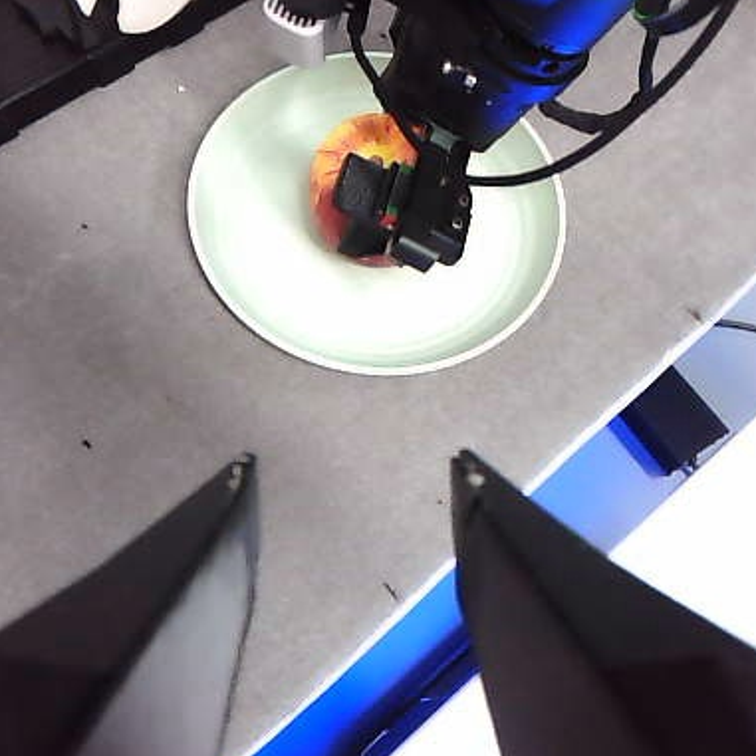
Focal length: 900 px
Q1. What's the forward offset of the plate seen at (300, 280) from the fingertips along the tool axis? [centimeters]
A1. 34.1 centimeters

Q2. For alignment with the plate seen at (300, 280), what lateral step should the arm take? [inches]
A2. left 1.2 inches

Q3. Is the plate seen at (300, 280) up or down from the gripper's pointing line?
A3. down

